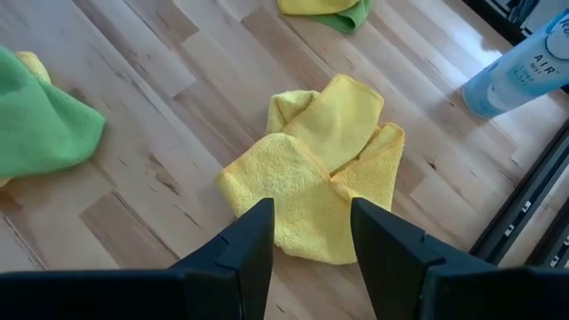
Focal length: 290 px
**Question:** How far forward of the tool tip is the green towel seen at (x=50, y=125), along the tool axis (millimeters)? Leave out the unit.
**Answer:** 154

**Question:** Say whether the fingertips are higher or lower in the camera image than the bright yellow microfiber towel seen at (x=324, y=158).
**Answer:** lower

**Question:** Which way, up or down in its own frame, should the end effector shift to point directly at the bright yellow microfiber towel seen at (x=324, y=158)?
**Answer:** down

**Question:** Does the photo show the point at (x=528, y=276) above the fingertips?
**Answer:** no

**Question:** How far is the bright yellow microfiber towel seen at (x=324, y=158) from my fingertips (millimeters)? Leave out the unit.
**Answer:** 192

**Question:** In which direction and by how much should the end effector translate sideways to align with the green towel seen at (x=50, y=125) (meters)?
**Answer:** 0.226 to the left

